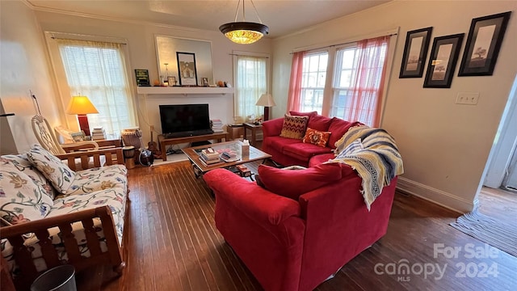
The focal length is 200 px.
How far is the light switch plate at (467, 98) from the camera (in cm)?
218.6
